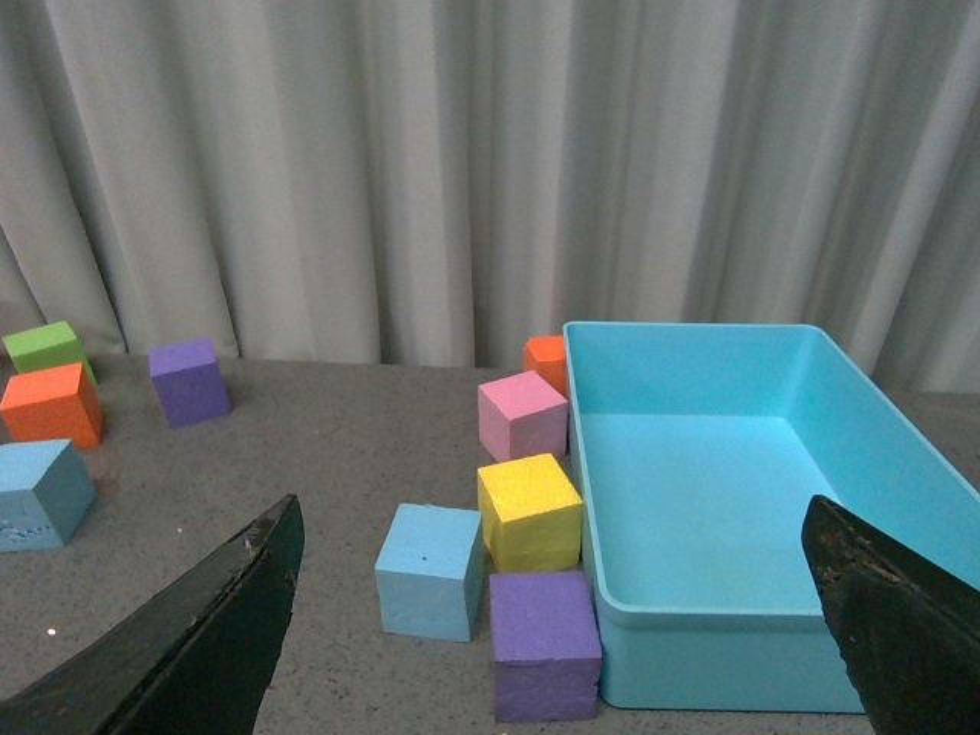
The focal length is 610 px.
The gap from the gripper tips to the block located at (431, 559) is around 11.9 in.
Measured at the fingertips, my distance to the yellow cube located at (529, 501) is 13.0 in.
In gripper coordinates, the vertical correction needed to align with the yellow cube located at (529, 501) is 8.6 in down.
